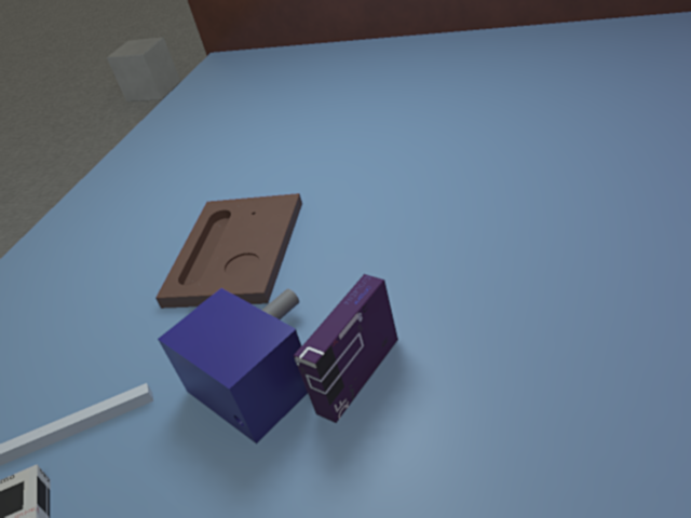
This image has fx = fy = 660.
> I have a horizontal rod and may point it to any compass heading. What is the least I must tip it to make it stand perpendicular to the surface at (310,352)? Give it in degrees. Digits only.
90
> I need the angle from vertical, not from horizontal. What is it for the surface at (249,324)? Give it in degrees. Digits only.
90
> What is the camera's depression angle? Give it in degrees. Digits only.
38
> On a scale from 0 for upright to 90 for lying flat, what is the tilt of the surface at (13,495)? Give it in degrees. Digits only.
90
